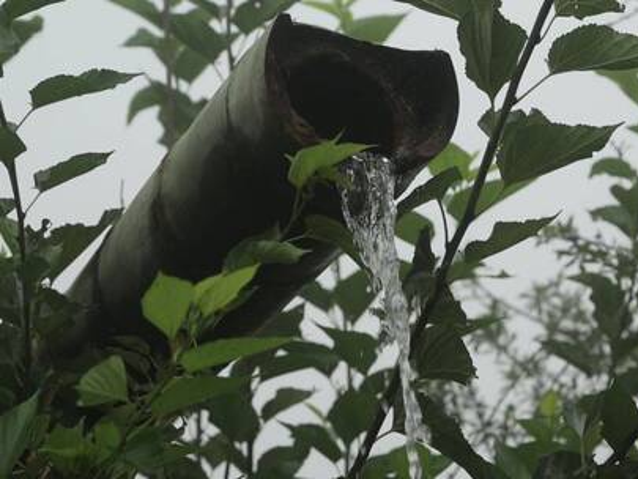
How wide is the dark bamboo tube located at (x=254, y=170) from the gripper's point of view?
[A] 0.31 metres [B] 0.22 metres [C] 0.15 metres
-> [C]
